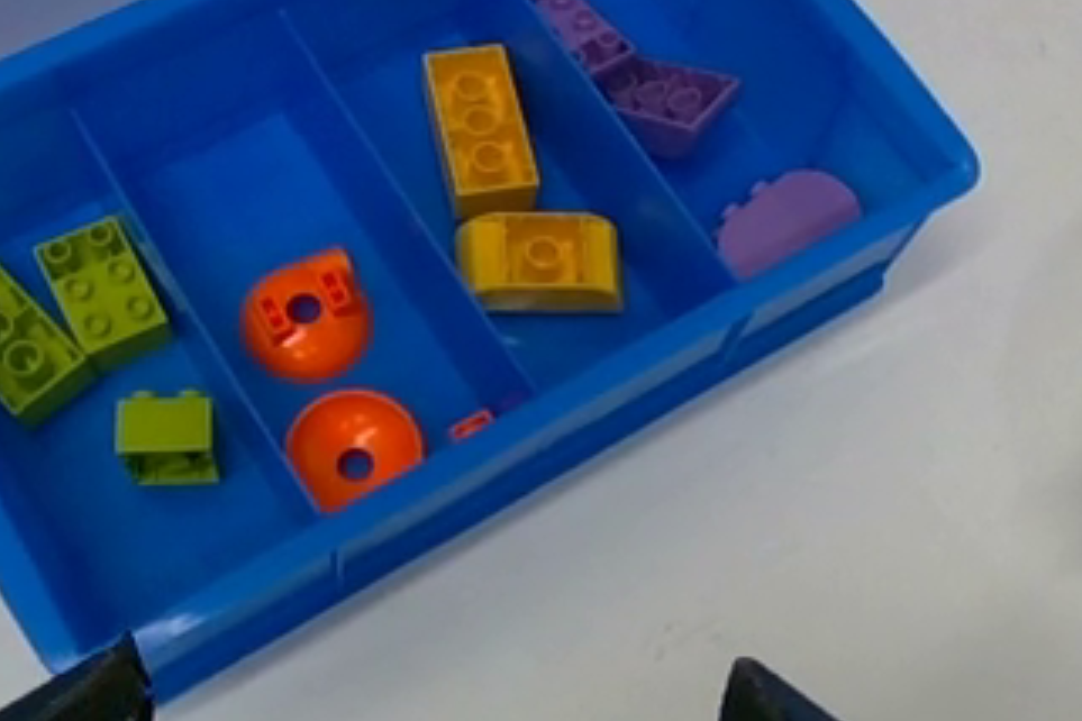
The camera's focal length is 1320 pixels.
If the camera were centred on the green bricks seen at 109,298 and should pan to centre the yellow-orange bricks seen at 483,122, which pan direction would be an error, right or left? Left.
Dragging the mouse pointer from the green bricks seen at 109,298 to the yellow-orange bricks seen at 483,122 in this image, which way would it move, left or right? Right.
